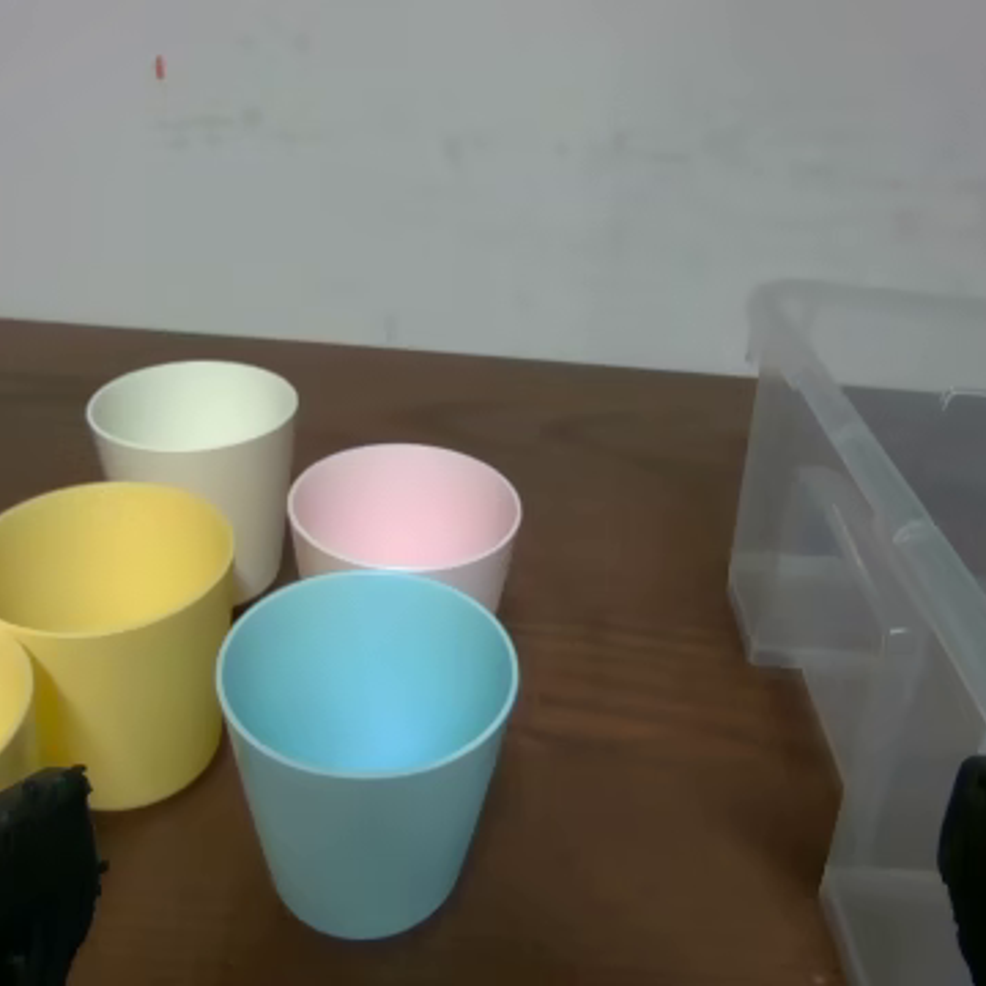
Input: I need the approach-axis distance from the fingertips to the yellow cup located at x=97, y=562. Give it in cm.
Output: About 19.9 centimeters
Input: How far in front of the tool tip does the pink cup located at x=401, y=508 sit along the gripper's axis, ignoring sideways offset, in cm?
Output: About 25.7 centimeters
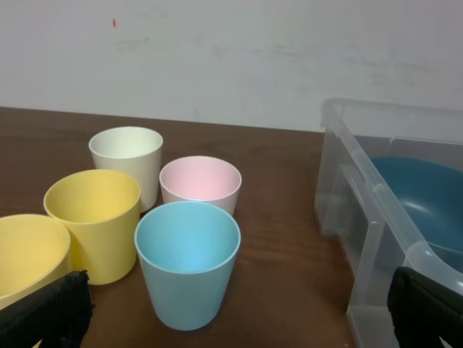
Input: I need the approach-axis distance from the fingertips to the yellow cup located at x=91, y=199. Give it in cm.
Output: About 19.9 centimeters
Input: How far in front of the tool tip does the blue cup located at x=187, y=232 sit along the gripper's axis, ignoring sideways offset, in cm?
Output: About 15.7 centimeters
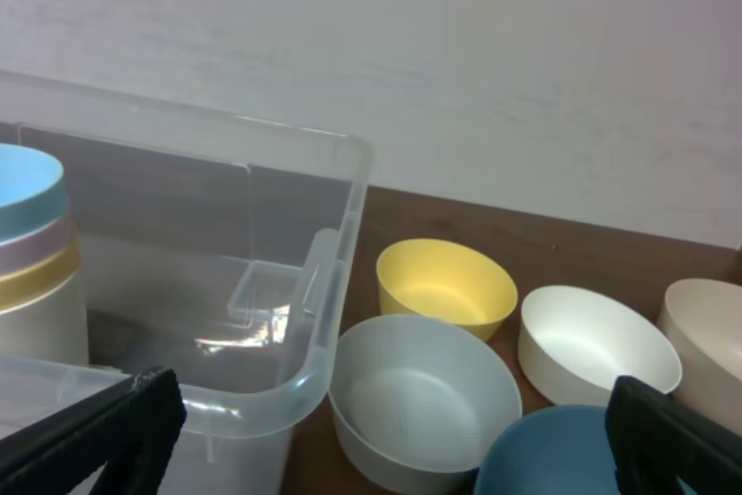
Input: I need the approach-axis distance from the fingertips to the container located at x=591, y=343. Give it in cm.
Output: About 24.4 centimeters
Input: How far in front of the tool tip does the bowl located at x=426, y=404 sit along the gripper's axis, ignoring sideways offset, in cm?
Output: About 15.9 centimeters
